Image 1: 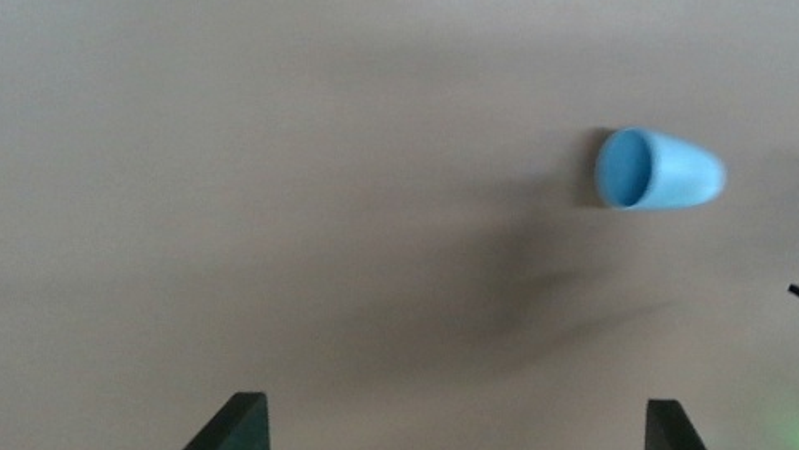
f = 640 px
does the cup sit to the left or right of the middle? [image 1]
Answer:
right
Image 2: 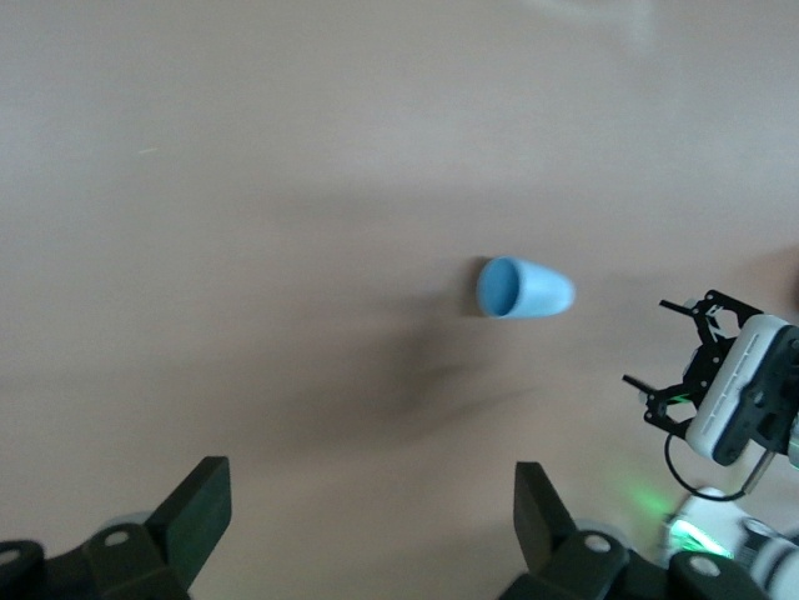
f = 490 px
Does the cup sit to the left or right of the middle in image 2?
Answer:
right
